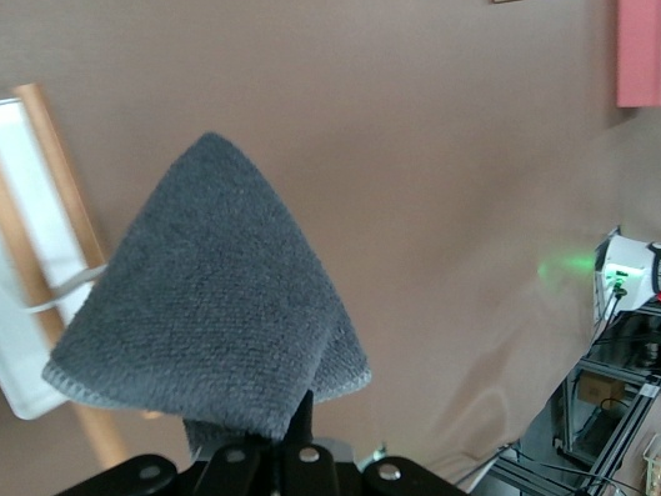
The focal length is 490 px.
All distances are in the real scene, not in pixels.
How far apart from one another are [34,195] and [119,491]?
341mm

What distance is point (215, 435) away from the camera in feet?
0.420

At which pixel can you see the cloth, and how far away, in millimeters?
(218, 292), 135 millimeters

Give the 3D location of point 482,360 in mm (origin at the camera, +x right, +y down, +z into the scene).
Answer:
(283, 209, 915)

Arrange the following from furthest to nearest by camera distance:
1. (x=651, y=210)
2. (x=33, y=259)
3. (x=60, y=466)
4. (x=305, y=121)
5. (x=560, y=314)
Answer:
1. (x=651, y=210)
2. (x=560, y=314)
3. (x=305, y=121)
4. (x=60, y=466)
5. (x=33, y=259)

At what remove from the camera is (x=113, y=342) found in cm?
12.6

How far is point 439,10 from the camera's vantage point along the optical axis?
2.277 feet

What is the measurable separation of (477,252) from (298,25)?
1.671 feet

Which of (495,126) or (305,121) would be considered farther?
(495,126)

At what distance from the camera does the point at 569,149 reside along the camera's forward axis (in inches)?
42.40

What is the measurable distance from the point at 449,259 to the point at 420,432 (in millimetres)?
286

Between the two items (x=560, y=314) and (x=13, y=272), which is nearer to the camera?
(x=13, y=272)

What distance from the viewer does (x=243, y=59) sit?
0.485 metres

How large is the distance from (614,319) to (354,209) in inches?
42.82

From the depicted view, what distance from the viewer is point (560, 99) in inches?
39.92

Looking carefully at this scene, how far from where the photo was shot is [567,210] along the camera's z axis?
1.113 metres

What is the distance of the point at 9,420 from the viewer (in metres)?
0.380

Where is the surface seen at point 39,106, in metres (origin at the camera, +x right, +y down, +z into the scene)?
(-0.227, -0.110, 0.364)
